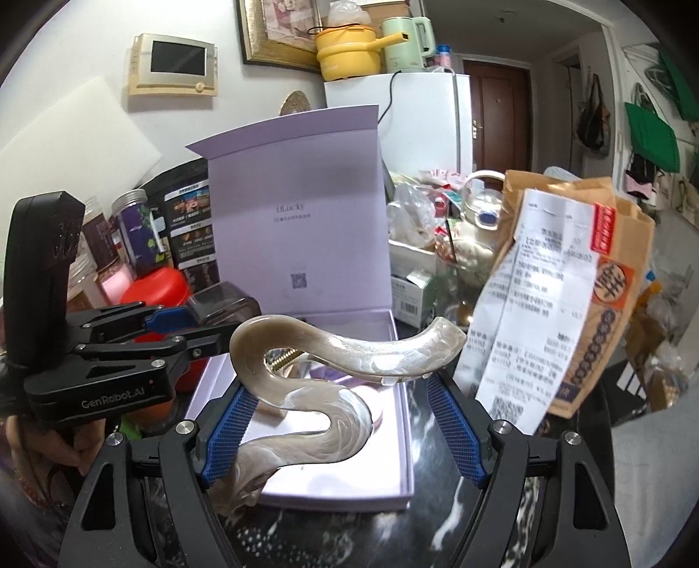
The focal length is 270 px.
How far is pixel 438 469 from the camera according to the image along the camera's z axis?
0.697 ft

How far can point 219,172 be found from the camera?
29.4 cm

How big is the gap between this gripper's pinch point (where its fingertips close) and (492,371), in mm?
163

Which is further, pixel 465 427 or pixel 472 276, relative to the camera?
pixel 472 276

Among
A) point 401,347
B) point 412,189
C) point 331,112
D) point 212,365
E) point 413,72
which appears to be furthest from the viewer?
point 413,72

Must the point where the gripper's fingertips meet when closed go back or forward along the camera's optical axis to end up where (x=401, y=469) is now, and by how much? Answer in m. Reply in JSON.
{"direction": "forward", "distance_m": 0.084}

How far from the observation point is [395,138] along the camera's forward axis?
30.88 inches

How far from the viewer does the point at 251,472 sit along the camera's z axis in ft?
0.265

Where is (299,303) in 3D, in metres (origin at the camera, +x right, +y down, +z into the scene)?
(-0.057, 0.007, 0.333)

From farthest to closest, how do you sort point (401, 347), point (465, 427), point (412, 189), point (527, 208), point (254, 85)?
point (254, 85)
point (412, 189)
point (527, 208)
point (401, 347)
point (465, 427)

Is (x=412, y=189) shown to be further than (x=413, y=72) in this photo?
No

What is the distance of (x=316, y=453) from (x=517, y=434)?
0.065 meters

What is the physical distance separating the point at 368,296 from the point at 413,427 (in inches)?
6.36

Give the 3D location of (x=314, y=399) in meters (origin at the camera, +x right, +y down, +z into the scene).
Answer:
(-0.010, 0.034, 0.087)

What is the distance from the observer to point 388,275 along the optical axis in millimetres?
315

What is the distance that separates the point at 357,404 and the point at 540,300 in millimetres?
193

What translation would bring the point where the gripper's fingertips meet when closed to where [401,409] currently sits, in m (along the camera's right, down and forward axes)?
(0.054, 0.070, 0.112)

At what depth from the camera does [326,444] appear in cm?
7.8

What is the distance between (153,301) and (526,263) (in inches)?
14.66

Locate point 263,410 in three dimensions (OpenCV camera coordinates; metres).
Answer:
(-0.092, 0.127, 0.279)

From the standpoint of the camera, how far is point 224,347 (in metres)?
0.146

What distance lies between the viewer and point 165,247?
321 mm

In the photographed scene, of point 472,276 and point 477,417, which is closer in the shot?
point 477,417

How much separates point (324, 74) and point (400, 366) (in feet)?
3.361

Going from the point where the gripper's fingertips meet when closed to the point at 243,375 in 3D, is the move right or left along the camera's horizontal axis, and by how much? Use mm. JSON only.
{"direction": "left", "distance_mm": 39}

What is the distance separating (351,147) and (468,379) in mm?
282

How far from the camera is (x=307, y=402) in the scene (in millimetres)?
87
